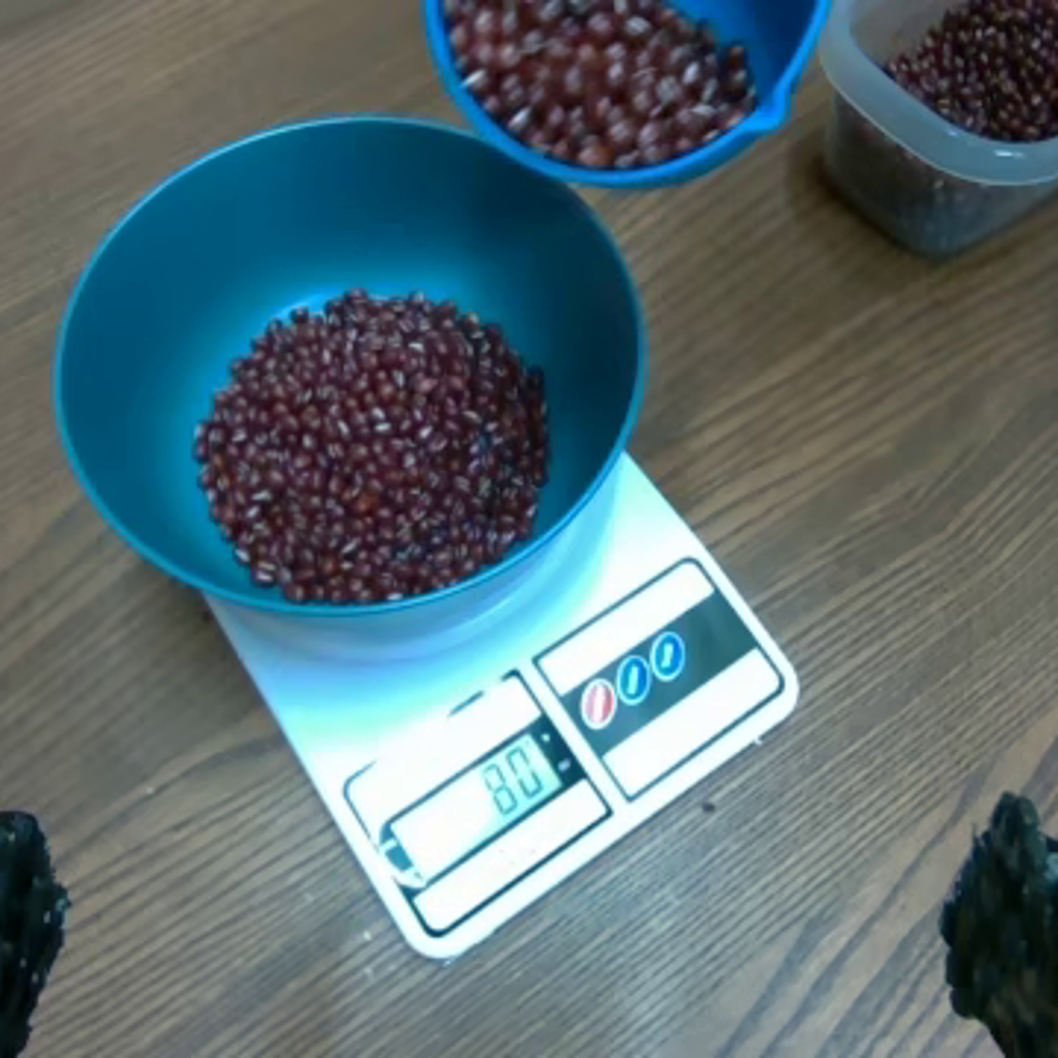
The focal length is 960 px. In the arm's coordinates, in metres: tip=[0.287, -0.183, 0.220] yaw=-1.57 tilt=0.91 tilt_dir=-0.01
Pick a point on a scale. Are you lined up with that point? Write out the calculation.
Scale: pixel (498, 739)
Spot straight below the gripper: (509, 953)
Gap right in the image: about -0.005 m
Gap up in the image: about 0.063 m
Image right, in the arm's axes = (cos(yaw), sin(yaw)) = (cos(-1.57), sin(-1.57)) = (0.001, -1.000)
Image up, in the arm's axes = (-sin(yaw), cos(yaw)) = (1.000, 0.001)
Move = gap right * image right + gap up * image up = -0.005 * (0.001, -1.000) + 0.063 * (1.000, 0.001) = (0.063, 0.005) m
Target = tip + move = (0.287, -0.183) + (0.063, 0.005) = (0.350, -0.178) m
Distance to move = sqrt(0.063^2 + 0.005^2) = 0.063 m
Lined up (within 0.02 m)? 0.063 >= 0.02, so no
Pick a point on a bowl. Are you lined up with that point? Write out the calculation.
Bowl: pixel (380, 204)
Spot straight below the gripper: (509, 953)
Gap right in the image: about -0.048 m
Gap up in the image: about 0.231 m
Image right, in the arm's axes = (cos(yaw), sin(yaw)) = (cos(-1.57), sin(-1.57)) = (0.001, -1.000)
Image up, in the arm's axes = (-sin(yaw), cos(yaw)) = (1.000, 0.001)
Move = gap right * image right + gap up * image up = -0.048 * (0.001, -1.000) + 0.231 * (1.000, 0.001) = (0.231, 0.048) m
Target = tip + move = (0.287, -0.183) + (0.231, 0.048) = (0.518, -0.135) m
Distance to move = sqrt(0.231^2 + 0.048^2) = 0.236 m
Lined up (within 0.02 m)? 0.236 >= 0.02, so no
